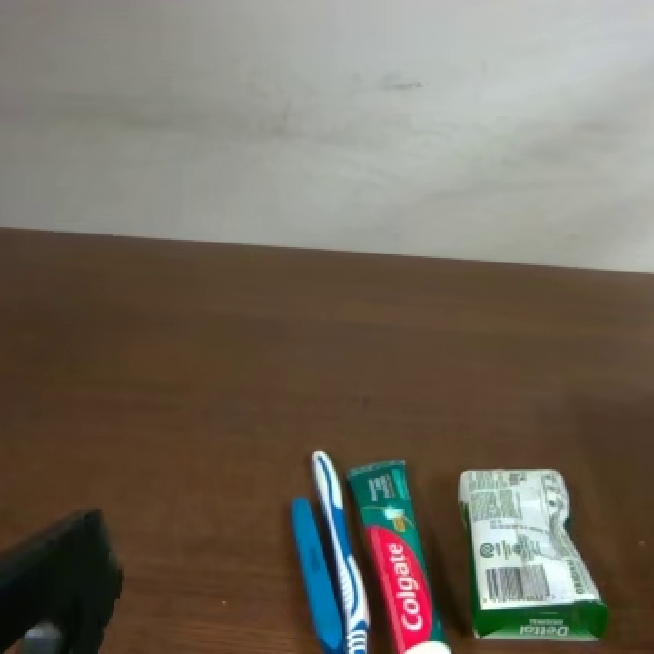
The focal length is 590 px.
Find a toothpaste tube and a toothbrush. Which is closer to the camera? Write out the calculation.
Toothpaste tube: pixel (376, 480), depth ~ 32.8 cm
Toothbrush: pixel (353, 593), depth ~ 26.3 cm
Comparison: 26.3 < 32.8
Closer: toothbrush
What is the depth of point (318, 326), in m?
0.50
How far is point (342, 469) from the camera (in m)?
0.35
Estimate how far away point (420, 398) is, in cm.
41.3
